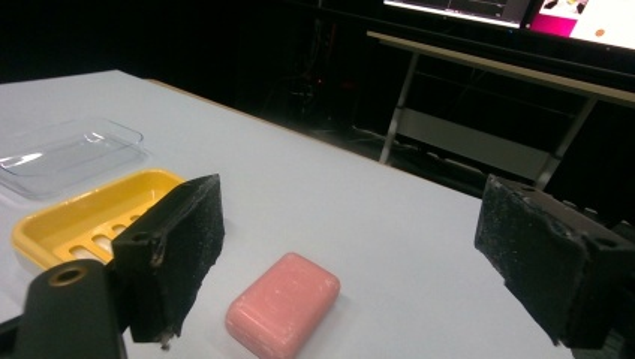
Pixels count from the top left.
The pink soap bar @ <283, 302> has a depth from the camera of 22.0 centimetres.
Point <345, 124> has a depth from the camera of 190.7 centimetres.
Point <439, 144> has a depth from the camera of 176.0 centimetres.
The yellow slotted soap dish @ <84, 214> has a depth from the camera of 27.1 centimetres.
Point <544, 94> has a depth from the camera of 146.1 centimetres.
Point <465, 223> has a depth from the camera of 40.6 centimetres.
